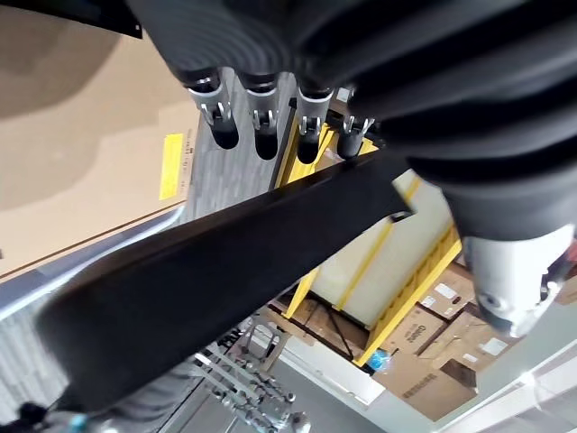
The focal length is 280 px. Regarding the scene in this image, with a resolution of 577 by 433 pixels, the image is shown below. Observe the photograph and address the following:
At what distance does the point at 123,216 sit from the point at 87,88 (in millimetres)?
167

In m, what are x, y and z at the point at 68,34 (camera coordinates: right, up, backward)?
(-0.178, 0.157, -0.218)

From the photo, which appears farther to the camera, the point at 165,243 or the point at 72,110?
the point at 72,110

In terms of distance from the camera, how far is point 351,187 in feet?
0.478

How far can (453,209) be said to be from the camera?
0.070m

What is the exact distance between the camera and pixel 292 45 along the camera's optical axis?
0.060 metres

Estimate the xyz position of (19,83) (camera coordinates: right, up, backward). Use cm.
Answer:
(-20.8, 11.4, -20.9)

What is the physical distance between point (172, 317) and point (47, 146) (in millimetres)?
266

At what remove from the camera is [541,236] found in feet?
0.202

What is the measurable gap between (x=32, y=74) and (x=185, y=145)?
204mm

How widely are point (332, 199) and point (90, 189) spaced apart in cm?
30.3

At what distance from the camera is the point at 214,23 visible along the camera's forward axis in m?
0.064

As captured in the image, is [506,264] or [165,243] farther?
[165,243]

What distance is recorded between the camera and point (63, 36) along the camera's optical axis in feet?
0.707

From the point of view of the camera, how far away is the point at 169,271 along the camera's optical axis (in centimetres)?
9.3

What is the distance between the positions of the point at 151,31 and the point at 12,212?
0.282m

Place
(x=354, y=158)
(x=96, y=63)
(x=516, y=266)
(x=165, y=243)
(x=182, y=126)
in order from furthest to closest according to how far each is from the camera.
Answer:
1. (x=182, y=126)
2. (x=96, y=63)
3. (x=354, y=158)
4. (x=165, y=243)
5. (x=516, y=266)

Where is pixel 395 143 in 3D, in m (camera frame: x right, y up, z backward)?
(0.024, 0.021, -0.066)

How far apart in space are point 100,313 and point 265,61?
8.3 centimetres

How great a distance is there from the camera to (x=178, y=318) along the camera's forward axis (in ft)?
0.297

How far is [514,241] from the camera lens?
0.064 metres

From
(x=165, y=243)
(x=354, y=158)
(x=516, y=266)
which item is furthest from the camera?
(x=354, y=158)

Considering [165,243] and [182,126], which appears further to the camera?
[182,126]
